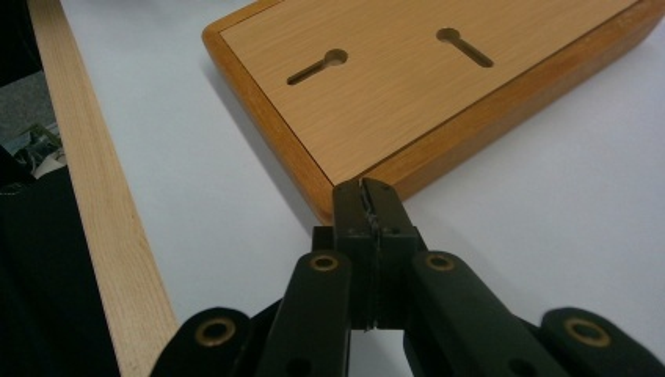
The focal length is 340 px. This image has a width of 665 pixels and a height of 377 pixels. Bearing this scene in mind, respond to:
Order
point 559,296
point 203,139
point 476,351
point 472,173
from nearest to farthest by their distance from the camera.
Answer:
point 476,351 < point 559,296 < point 472,173 < point 203,139

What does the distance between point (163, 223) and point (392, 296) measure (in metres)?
0.10

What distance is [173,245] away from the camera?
5.28 inches

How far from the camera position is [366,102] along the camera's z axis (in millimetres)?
129

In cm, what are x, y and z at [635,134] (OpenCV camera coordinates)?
(12.2, -2.2, 13.6)

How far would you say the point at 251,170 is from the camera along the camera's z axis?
5.80 inches

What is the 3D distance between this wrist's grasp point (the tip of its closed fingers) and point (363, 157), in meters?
0.02

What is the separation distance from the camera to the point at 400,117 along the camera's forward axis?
0.12m

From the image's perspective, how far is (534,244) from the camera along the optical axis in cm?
12.0

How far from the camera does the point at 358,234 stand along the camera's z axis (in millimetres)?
75

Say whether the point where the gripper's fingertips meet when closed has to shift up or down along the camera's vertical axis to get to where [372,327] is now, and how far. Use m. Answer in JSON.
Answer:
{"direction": "down", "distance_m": 0.025}

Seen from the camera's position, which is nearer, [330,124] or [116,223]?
[330,124]

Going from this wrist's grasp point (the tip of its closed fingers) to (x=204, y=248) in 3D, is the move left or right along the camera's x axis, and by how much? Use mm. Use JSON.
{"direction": "left", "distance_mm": 58}

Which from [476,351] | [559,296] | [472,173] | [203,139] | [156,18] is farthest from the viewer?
[156,18]

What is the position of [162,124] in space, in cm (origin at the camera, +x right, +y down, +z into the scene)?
(-8.2, -3.1, 16.4)

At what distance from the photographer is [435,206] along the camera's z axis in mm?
131

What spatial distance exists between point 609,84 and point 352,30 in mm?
115

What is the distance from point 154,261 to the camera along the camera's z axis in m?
0.13

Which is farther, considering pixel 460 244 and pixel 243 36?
pixel 243 36

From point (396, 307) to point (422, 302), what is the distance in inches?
0.59

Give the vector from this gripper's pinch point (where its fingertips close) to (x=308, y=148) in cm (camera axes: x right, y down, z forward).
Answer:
(-1.7, -2.1, 0.9)

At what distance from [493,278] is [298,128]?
3.40 inches

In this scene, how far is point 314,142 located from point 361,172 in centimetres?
2.1

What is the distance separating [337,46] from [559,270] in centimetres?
11.9

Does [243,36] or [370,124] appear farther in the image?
[243,36]

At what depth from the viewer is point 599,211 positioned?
123mm

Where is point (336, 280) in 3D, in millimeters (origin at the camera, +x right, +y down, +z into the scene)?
(1, 17, 64)
